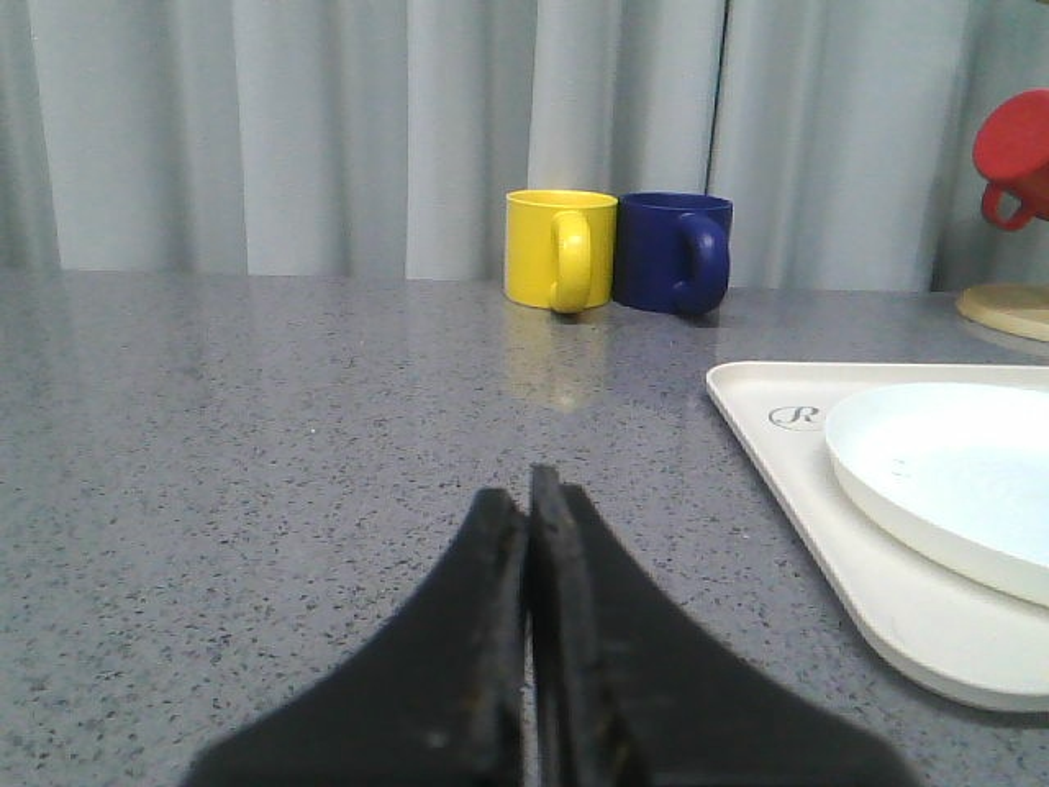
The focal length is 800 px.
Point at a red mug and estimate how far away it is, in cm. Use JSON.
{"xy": [1010, 151], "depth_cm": 54.5}
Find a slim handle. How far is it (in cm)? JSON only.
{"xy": [569, 294], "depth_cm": 57.2}
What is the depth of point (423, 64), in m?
0.639
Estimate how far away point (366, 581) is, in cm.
27.9
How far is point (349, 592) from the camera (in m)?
0.273
